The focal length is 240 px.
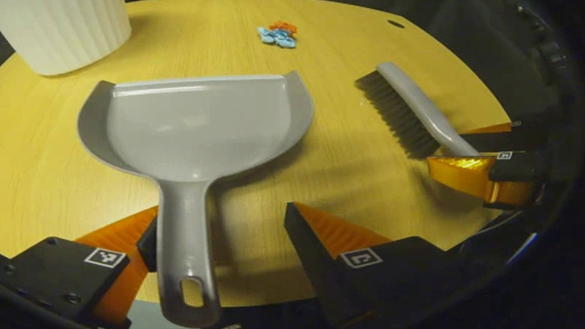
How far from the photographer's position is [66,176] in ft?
0.425

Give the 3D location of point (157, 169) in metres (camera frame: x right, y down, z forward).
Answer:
(-0.101, 0.008, 0.154)

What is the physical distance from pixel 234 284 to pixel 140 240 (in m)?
0.077

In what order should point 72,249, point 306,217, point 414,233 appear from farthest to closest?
point 414,233 → point 306,217 → point 72,249

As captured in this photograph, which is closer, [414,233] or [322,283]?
[322,283]

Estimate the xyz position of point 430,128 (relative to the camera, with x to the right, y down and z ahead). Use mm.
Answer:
(136, -31, 193)

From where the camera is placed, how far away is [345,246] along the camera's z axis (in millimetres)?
100

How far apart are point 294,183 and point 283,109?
3.06 inches

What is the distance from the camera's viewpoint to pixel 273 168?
0.185 meters

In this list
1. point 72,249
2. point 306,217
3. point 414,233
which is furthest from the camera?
point 414,233

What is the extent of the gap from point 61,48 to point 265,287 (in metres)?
0.368

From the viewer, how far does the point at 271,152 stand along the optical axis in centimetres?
18.3

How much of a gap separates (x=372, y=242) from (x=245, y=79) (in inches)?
7.43

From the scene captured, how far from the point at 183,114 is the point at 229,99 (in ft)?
0.150

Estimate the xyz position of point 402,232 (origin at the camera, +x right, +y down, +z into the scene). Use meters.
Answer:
(0.099, 0.070, 0.179)

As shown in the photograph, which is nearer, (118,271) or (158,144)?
(118,271)

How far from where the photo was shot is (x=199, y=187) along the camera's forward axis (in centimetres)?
12.6

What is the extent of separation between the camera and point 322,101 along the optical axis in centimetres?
24.0

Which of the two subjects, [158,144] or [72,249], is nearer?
[72,249]

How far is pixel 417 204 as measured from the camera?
196 mm

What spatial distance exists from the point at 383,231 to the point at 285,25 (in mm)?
332

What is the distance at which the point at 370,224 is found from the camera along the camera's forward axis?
0.178m

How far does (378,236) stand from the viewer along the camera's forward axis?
108 millimetres
